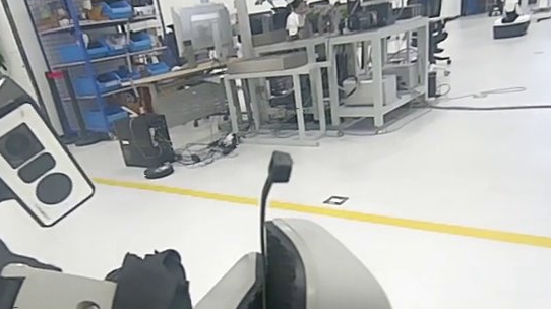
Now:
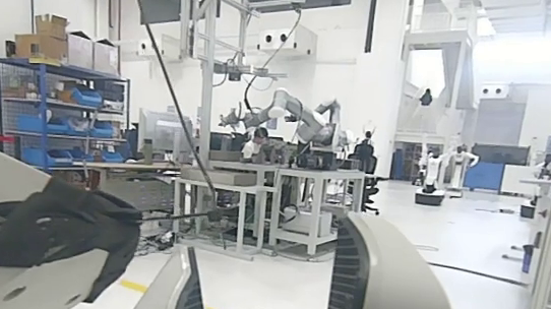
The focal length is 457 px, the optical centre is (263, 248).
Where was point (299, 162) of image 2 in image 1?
[350, 24]
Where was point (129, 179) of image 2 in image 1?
[179, 88]
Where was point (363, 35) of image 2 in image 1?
out of view
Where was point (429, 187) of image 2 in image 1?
[510, 15]
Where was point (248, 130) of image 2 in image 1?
[288, 1]
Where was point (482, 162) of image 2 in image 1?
out of view
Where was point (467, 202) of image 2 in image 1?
out of view
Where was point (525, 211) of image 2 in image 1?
out of view
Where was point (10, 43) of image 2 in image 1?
out of view
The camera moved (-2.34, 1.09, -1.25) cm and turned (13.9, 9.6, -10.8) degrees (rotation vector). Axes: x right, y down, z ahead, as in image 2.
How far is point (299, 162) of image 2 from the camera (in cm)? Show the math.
Match in image 1: (350, 24)
Lens distortion: small
With the camera's turn undone = (350, 24) rotated by (-13.9, -9.6, 10.8) degrees = (295, 163)
Disparity in x = 295 − 299 = -4 px, too small to triangulate
Estimated depth ≈ 424.3 cm
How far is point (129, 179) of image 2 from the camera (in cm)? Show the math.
Match in image 1: (179, 88)
Lens distortion: small
With the camera's turn undone = (179, 88) rotated by (-13.9, -9.6, 10.8) degrees = (125, 181)
Disparity in x = 125 − 129 = -4 px, too small to triangulate
Estimated depth ≈ 447.4 cm
